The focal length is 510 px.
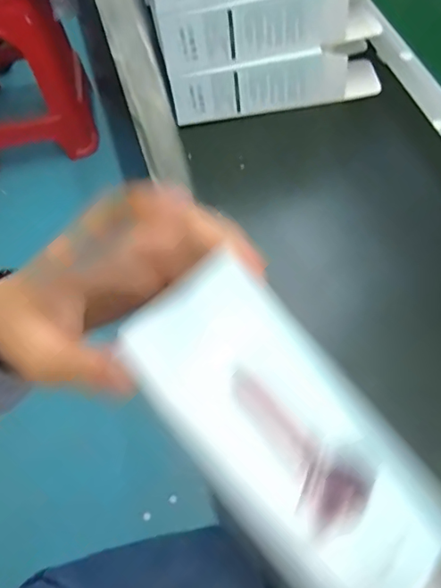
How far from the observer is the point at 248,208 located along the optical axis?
84.7 cm

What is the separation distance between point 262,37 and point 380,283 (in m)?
0.46

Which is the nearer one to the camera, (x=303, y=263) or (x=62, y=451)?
(x=62, y=451)

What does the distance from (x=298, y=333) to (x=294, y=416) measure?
0.03 meters

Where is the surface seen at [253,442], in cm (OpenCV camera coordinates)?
(1.3, 6.0, 20.4)

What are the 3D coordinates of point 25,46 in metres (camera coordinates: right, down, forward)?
(-0.543, -0.691, 1.469)

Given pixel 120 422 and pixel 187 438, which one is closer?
pixel 187 438

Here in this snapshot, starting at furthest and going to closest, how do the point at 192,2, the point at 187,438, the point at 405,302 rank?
the point at 405,302
the point at 192,2
the point at 187,438

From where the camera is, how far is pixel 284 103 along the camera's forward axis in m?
0.56

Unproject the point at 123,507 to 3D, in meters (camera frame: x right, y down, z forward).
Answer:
(-0.105, 0.233, 0.558)

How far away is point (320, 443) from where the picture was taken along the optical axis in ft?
0.67

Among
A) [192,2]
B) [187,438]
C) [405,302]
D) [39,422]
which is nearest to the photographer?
[187,438]

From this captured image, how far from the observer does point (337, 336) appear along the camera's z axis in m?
0.86

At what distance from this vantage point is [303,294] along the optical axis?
879 millimetres

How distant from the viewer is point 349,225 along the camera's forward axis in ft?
2.73

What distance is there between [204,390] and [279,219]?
680mm

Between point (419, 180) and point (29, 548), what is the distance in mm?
709

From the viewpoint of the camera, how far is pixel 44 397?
1.765 ft

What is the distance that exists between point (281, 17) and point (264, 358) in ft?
1.38

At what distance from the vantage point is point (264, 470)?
20.3 cm

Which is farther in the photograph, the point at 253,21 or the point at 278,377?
the point at 253,21

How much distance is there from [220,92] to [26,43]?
117.8cm

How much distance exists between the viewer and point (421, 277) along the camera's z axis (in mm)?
795
